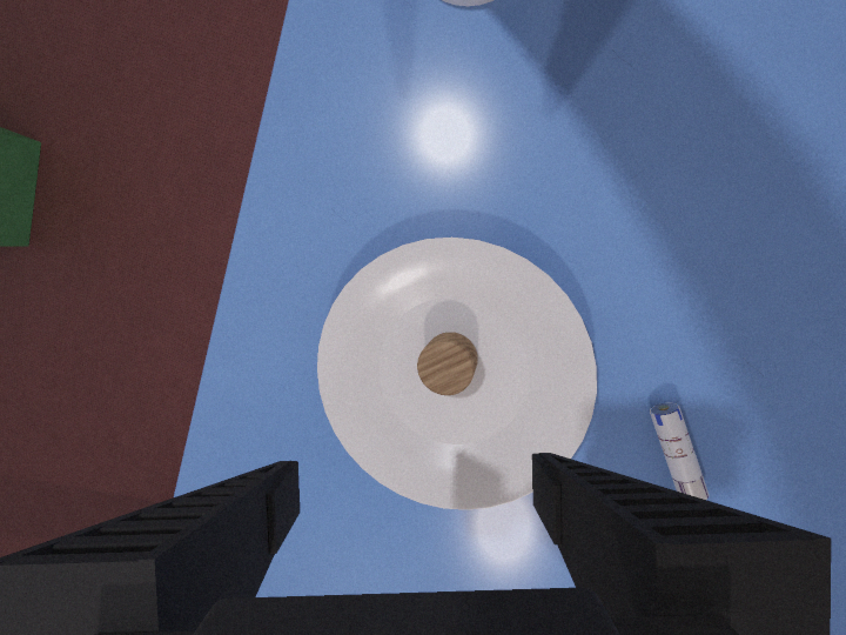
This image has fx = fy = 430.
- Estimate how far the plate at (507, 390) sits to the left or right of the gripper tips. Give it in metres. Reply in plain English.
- The side-to-side move that centers the gripper on the plate is 0.064 m to the right.
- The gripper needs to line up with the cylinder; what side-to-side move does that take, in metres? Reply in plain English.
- Seen from the wrist camera, the cylinder is offset from the fingertips by 0.020 m to the right.
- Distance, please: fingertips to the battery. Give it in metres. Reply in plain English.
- Measured at the fingertips, my distance to the battery is 0.222 m.
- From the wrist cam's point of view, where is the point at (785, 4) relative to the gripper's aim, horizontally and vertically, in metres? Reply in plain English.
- To point right at the point at (785, 4), I need to shift 0.211 m to the right and 0.230 m up.
